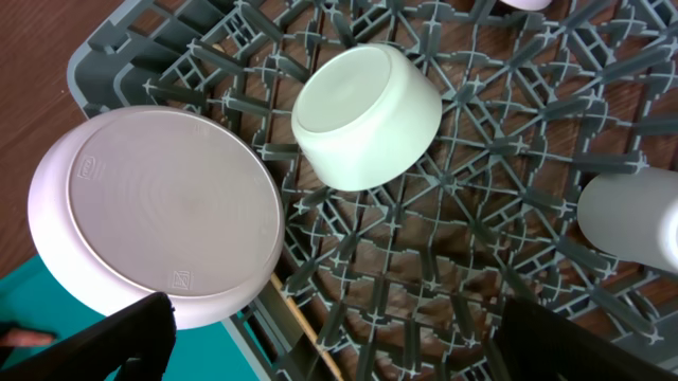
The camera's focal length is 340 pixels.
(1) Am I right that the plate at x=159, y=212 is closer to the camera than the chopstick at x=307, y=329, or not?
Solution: Yep.
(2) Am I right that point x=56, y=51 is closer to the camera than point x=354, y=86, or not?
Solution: Nope.
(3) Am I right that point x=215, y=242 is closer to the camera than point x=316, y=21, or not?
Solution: Yep.
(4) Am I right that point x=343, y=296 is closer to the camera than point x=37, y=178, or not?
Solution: Nope.
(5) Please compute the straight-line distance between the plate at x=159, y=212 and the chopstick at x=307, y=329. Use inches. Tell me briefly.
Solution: 7.7 inches
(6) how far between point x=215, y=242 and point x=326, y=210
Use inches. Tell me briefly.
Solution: Estimated: 5.1 inches.
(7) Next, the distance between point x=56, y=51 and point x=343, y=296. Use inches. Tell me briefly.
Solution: approx 17.8 inches
